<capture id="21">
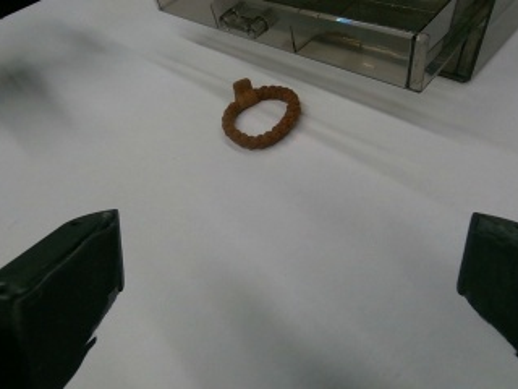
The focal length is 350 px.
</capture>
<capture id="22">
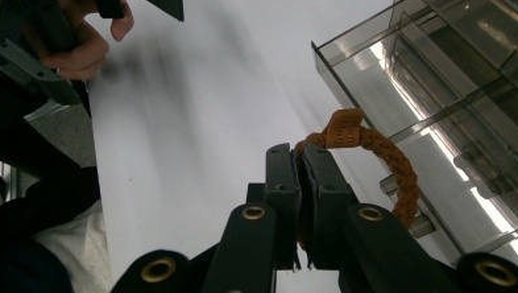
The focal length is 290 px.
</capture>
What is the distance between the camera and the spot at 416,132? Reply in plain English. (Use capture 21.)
From the lens, the spot at 416,132 is about 0.196 meters away.
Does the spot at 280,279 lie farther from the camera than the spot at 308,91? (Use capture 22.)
No.
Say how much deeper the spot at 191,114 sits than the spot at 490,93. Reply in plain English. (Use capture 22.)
Subtracting the depth of the spot at 490,93 from that of the spot at 191,114 gives 0.110 meters.
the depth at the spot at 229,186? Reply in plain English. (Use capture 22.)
The scene depth at the spot at 229,186 is 0.231 meters.
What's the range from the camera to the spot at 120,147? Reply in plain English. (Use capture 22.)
Along the camera's viewing axis, the spot at 120,147 is 0.272 meters out.
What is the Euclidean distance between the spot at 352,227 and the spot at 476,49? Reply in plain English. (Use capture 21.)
Between the spot at 352,227 and the spot at 476,49, the distance is 0.127 meters.
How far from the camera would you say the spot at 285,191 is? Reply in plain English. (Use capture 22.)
The spot at 285,191 has a depth from the camera of 0.074 meters.
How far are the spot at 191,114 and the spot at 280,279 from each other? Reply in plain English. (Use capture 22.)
From the spot at 191,114 to the spot at 280,279 it is 0.160 meters.
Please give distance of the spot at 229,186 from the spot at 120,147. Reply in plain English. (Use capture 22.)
The spot at 229,186 and the spot at 120,147 are 0.119 meters apart.
